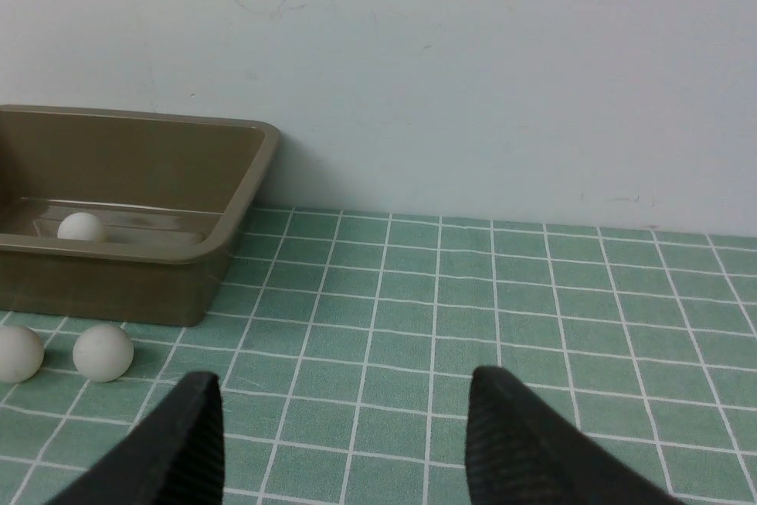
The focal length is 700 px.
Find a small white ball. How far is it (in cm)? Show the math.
Pixel: (13, 351)
Endpoints: (12, 326), (12, 383)
Size in pixels = 383 − 326 = 57 px
Actual size ≈ 4.2 cm
Depth = focal length × actual size / size in pixels = 700 × 4.2 / 57 = 51.6 cm
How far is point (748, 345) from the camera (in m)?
0.526
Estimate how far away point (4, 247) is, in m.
0.505
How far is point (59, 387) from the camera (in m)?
0.524
